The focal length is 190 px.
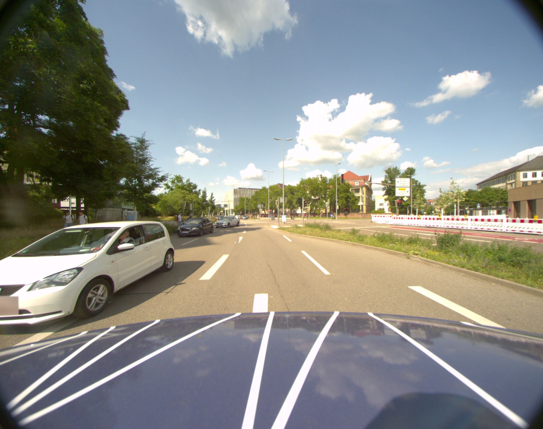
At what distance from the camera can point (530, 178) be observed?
249 feet

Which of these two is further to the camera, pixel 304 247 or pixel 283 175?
pixel 283 175

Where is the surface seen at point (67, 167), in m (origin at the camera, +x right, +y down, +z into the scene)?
(-13.93, -3.32, 12.96)

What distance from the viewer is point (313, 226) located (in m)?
17.3

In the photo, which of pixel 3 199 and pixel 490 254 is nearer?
pixel 490 254

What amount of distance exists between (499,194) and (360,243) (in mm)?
109810

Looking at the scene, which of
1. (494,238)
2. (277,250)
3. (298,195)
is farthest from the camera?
(298,195)

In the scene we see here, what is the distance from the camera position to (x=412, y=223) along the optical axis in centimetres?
2162

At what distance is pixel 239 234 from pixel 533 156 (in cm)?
13192

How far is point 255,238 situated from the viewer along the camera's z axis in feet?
43.1

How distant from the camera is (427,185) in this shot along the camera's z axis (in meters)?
75.2

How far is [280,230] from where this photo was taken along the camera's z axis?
16999 mm

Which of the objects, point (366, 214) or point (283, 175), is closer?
point (283, 175)

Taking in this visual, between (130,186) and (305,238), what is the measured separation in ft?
37.1

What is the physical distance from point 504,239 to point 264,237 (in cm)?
1389

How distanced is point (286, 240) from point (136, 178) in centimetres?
1029

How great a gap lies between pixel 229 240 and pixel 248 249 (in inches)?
149

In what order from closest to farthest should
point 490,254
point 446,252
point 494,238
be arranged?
1. point 490,254
2. point 446,252
3. point 494,238

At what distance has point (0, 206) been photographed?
17.2 meters

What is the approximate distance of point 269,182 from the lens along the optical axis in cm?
4795

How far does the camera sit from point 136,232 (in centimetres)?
442

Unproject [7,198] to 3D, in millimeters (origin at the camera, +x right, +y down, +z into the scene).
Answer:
(-21583, -1500, 15552)

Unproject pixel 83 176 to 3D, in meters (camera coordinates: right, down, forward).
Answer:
(-13.86, -2.97, 13.97)
